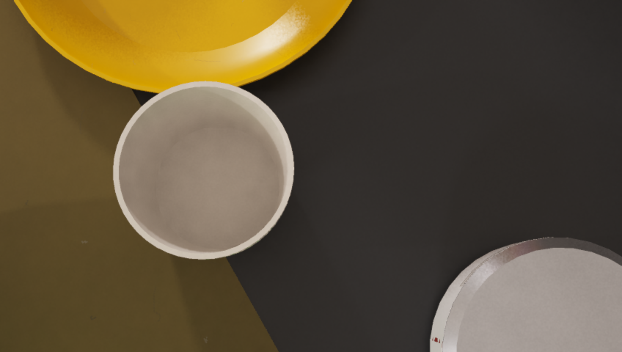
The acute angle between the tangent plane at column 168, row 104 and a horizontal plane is 86°.
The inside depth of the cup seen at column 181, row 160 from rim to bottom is 2 inches.
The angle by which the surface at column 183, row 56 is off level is 19°.
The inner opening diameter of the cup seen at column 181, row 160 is 2 inches.
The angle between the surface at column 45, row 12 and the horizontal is 36°.
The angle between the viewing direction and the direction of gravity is 9°.
